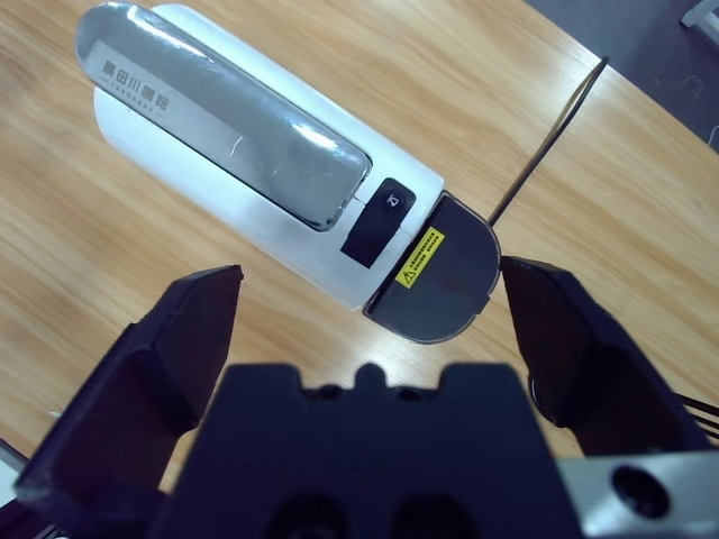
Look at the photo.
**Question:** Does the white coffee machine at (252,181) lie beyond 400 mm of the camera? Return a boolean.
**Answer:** false

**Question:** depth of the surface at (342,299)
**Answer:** 212 mm

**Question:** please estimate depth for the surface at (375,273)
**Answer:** 187 mm

